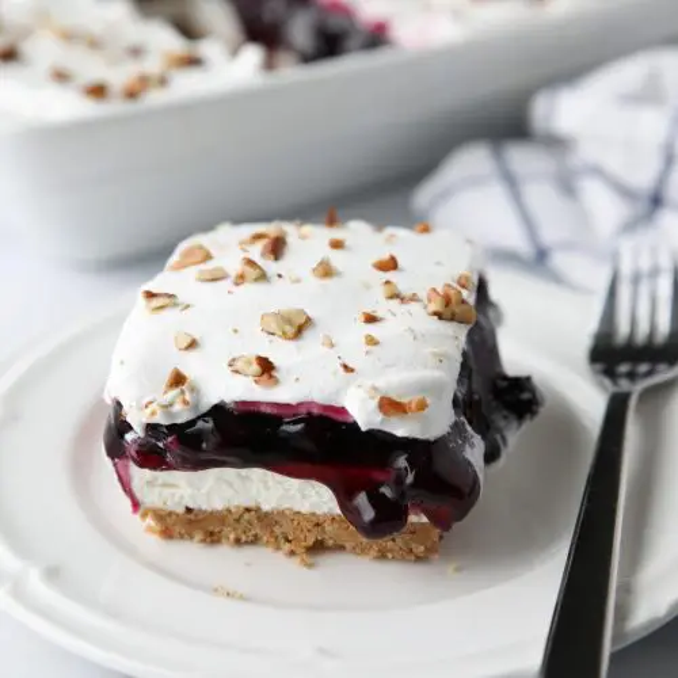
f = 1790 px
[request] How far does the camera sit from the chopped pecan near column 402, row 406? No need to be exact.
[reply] 37 cm.
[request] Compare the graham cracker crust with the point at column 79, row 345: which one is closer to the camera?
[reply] The graham cracker crust.
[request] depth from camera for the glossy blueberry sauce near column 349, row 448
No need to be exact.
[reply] 38 cm.
